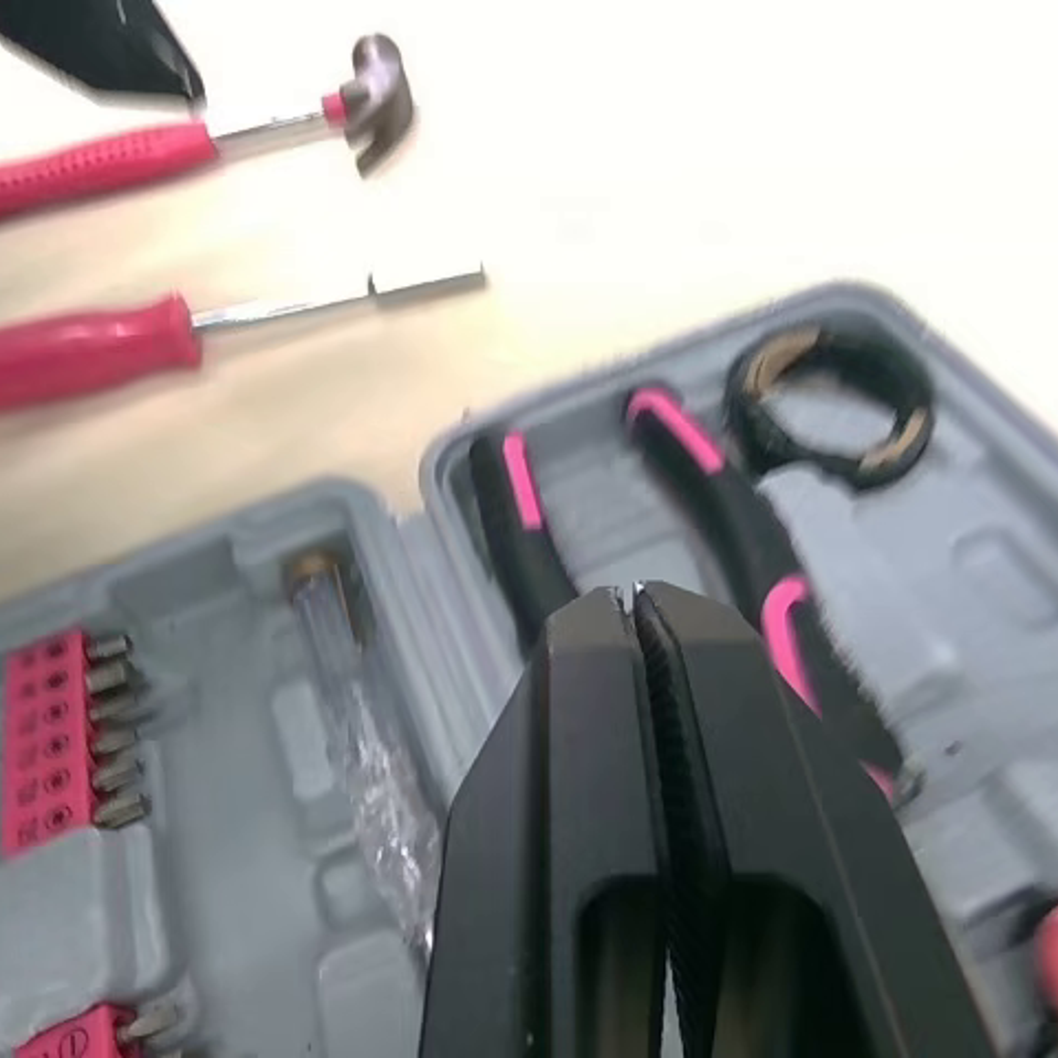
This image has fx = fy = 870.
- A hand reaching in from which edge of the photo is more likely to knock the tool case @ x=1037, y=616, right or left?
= right
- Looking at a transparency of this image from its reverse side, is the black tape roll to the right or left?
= left
